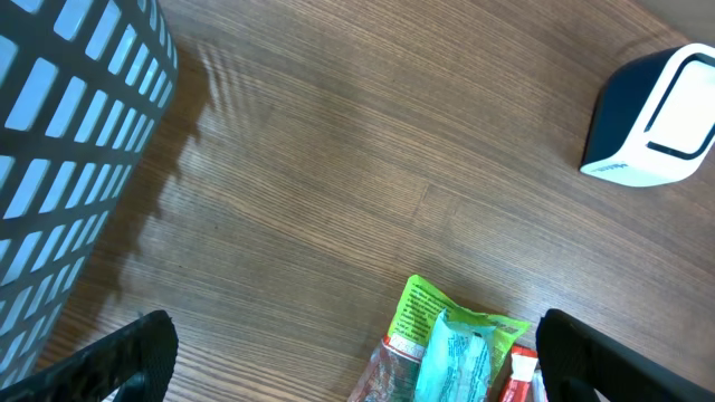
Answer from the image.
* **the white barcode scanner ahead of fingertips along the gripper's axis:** 10 in
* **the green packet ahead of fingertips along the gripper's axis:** 7 in
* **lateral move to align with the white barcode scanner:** Right: 10 in
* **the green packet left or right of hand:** Right
